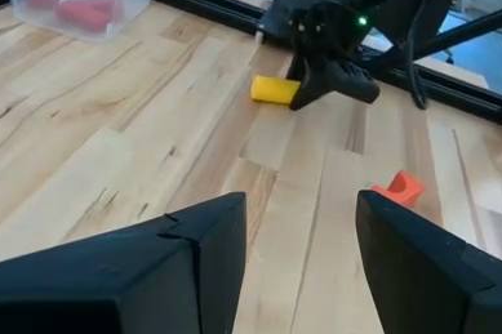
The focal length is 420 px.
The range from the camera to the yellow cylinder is 51 cm.
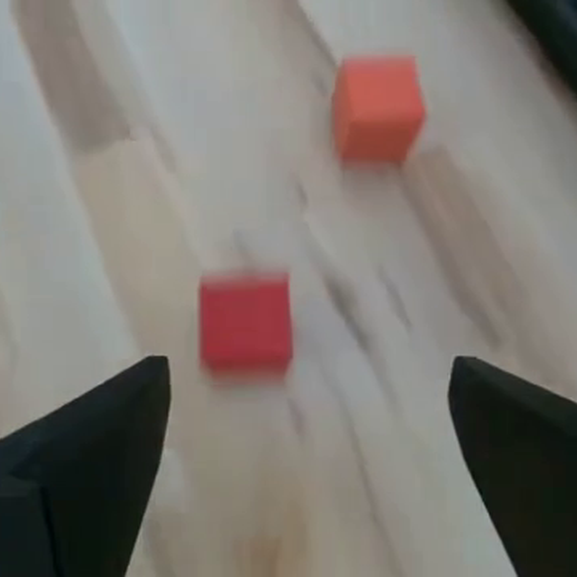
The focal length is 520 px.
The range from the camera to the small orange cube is 20 cm.
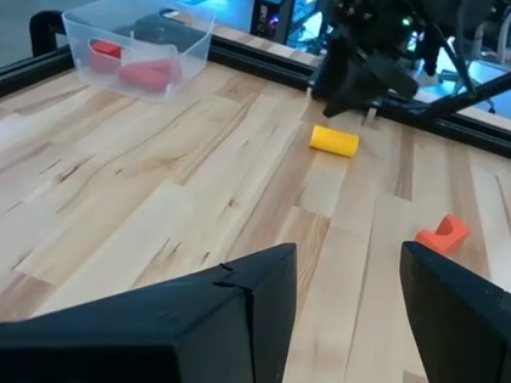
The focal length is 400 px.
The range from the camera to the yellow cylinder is 52 cm.
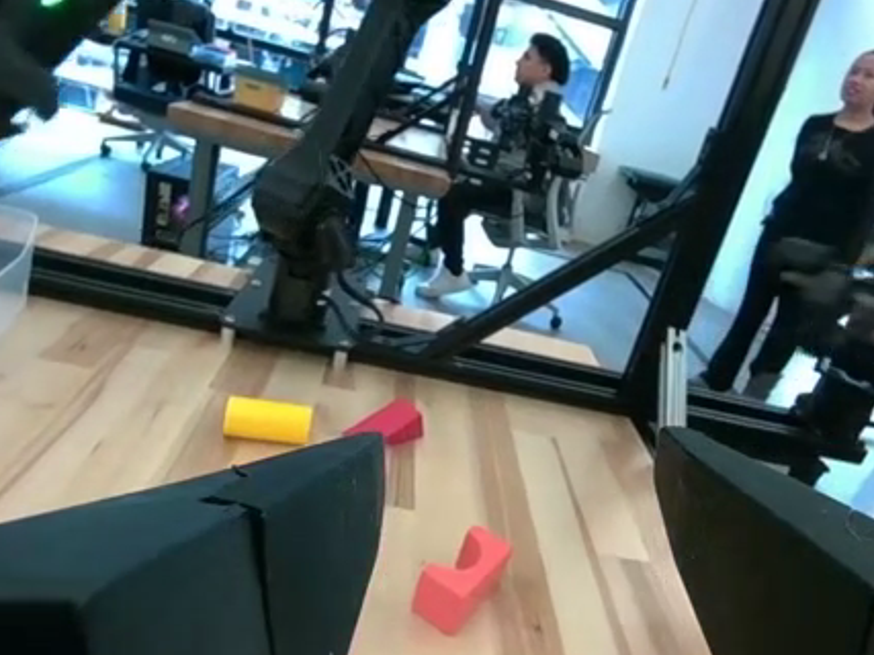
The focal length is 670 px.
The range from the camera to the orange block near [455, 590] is 37 cm.
